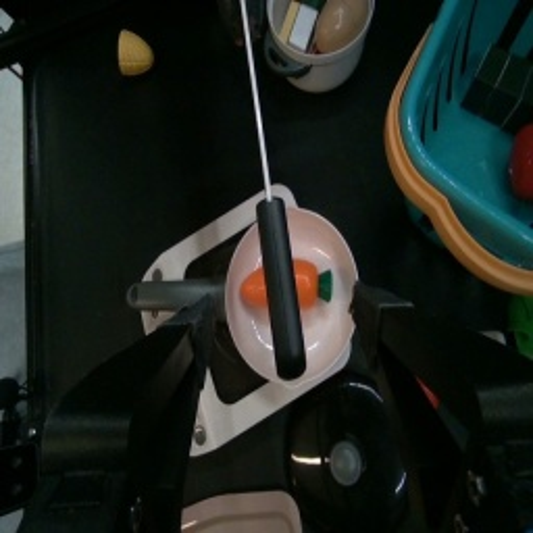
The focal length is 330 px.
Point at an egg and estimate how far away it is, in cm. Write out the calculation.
Position in the image: (340, 23)
Edge pixels: (317, 27), (363, 27)
Size in pixels = 363 - 317 = 46 px
Actual size ≈ 4.8 cm
Depth = focal length · actual size / size in pixels = 330 · 4.8 / 46 = 34.4 cm
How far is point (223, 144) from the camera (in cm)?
37.9
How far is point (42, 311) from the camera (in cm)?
35.1
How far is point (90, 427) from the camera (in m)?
0.07
